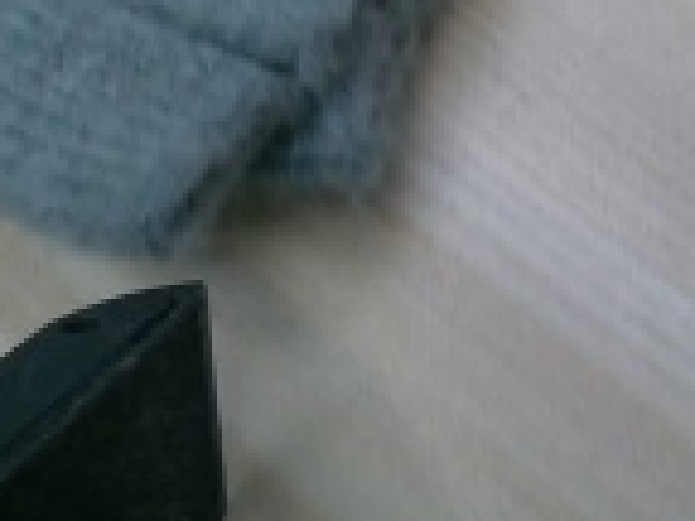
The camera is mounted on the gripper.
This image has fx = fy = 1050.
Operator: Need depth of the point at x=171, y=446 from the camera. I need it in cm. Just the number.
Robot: 8.3
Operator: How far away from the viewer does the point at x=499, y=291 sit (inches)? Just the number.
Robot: 4.2
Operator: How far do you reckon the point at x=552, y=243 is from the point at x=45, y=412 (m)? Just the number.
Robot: 0.054
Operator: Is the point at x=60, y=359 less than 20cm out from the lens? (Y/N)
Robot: Y
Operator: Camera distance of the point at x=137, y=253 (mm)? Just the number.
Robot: 106
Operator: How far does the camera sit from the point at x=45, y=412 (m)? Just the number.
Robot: 0.072
